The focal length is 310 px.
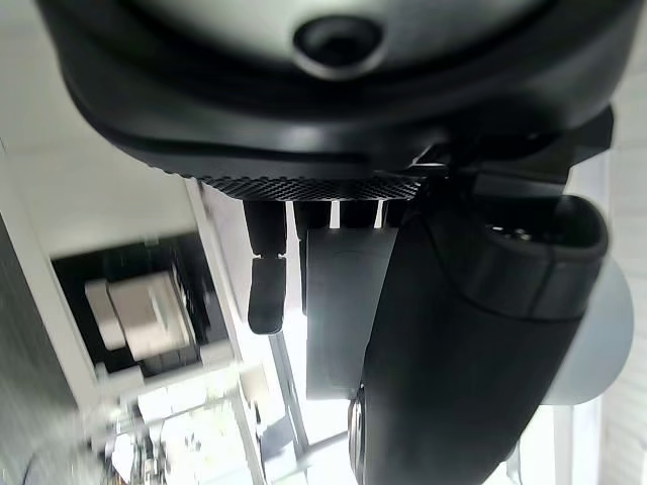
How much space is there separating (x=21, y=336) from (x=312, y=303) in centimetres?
153.1

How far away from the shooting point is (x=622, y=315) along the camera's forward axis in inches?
4.13

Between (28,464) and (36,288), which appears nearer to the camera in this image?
(28,464)

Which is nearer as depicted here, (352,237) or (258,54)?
(258,54)

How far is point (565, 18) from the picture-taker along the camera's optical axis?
40 millimetres

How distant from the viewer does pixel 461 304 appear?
0.06 metres

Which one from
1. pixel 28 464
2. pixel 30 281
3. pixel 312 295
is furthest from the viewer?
pixel 30 281

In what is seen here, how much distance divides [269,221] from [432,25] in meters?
0.11

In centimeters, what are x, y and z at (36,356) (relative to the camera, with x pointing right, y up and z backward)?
(-113.3, -38.3, -114.4)

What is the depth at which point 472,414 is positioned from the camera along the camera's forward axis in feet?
0.23

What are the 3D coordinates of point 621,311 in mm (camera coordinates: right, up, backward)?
(98, -20, -105)

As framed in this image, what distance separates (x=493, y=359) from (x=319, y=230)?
0.257ft

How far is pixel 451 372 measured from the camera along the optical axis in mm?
66

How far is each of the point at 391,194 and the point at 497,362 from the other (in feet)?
0.17

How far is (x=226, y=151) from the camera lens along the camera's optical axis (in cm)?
5.5

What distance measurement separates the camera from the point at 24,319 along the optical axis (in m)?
1.14

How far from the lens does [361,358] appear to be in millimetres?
105

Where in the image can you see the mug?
(595,328)
